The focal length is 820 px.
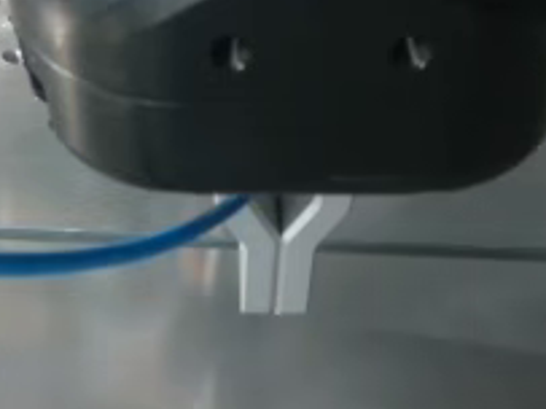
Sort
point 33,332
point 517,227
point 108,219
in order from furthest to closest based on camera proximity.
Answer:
point 517,227 > point 108,219 > point 33,332

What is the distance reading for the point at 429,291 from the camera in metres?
0.189

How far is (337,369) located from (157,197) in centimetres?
6.1

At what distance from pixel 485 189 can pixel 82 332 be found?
0.377 ft

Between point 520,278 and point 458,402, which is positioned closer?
point 458,402

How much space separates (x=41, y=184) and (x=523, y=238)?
0.119 m

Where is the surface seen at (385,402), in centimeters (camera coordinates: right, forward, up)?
(2.3, 16.3, -3.9)

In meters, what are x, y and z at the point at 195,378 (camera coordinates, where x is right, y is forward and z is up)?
(-0.015, 0.159, -0.034)

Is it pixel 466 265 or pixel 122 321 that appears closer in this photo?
pixel 122 321

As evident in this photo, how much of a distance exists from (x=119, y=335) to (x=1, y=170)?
57 mm

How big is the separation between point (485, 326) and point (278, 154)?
0.113 metres

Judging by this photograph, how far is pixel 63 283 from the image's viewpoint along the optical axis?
0.558 ft

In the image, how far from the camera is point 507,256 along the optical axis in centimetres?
20.3

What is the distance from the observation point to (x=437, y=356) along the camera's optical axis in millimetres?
174

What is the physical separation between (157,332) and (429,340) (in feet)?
0.192

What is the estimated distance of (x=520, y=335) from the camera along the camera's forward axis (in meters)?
0.184

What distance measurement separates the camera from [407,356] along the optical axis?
173mm

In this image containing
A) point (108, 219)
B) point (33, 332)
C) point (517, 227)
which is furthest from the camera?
point (517, 227)

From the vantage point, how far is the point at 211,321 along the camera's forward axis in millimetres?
170

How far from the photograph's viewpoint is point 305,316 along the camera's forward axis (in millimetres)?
176

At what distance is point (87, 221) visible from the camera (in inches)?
7.27

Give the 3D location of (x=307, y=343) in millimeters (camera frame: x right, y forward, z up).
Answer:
(7, 171, -29)

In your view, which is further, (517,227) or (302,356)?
(517,227)
